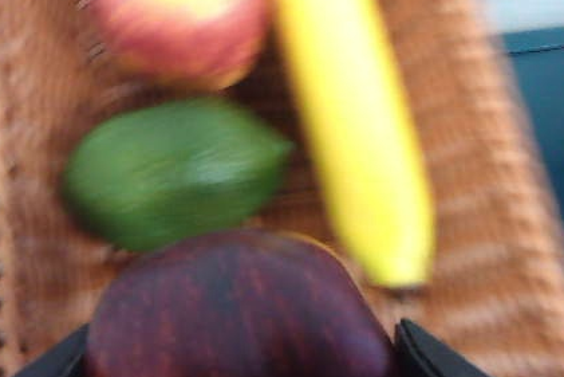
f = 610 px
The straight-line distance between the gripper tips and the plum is 3.3 centimeters.
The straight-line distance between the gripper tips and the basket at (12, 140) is 14.1 centimeters.
